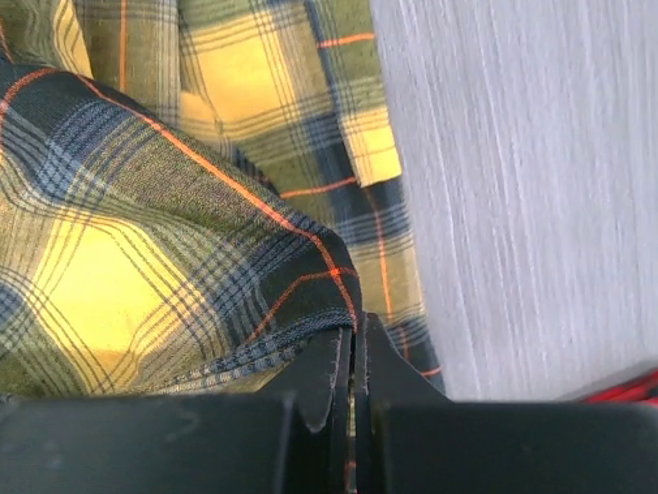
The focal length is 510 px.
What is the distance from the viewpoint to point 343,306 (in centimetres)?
13.5

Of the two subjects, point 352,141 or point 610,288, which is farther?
point 610,288

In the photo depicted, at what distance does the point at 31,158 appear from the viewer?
0.174 meters

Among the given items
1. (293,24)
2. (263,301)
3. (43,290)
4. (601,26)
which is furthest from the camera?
(601,26)

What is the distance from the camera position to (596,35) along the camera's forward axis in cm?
34.1

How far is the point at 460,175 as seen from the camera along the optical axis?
32.6 cm

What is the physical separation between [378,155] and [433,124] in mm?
49

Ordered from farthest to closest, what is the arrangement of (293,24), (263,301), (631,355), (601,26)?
(631,355)
(601,26)
(293,24)
(263,301)

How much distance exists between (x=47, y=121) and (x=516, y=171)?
0.274 m

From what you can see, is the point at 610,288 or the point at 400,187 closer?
the point at 400,187

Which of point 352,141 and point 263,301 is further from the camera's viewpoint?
point 352,141

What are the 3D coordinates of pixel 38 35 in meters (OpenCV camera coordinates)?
(-0.106, -0.077, 0.195)

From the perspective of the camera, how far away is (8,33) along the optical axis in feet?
0.625

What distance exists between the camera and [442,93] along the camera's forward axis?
314 millimetres

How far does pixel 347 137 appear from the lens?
0.288m

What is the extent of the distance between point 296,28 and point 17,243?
174 millimetres

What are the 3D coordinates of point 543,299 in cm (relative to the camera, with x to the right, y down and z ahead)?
(15.7, 3.8, 36.1)

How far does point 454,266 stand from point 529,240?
6.2 cm

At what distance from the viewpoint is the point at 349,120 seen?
11.33 inches

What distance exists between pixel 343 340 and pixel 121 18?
191 millimetres

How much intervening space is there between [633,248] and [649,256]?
0.019 m

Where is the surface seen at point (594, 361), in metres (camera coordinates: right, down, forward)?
(0.209, 0.090, 0.384)

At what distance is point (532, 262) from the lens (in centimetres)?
35.3
